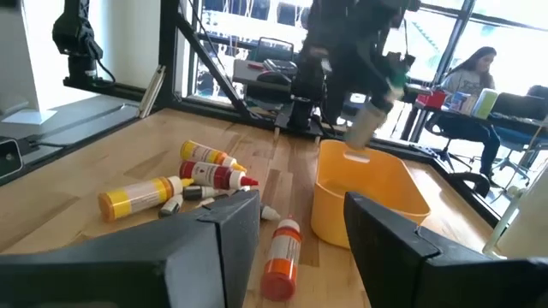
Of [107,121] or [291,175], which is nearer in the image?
[291,175]

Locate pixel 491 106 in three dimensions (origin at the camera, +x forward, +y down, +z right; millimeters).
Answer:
(2172, -385, 1677)

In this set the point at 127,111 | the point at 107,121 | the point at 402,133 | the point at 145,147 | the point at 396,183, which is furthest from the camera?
the point at 402,133

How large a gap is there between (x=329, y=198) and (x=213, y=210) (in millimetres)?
258

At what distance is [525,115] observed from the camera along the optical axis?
2.29 metres

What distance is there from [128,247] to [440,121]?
3196mm

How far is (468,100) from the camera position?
220.2 cm

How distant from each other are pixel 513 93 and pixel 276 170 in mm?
2572

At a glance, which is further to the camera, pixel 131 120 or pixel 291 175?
pixel 131 120

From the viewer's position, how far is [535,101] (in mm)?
2246

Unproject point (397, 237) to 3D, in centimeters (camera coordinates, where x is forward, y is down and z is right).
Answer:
(6.8, 2.0, 2.9)

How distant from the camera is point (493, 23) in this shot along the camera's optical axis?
2.99m

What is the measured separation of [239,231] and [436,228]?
0.47 metres

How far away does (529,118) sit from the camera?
90.88 inches

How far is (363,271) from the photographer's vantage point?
89 millimetres

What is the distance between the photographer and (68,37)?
67.1 cm

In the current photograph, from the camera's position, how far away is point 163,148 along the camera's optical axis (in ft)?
1.71
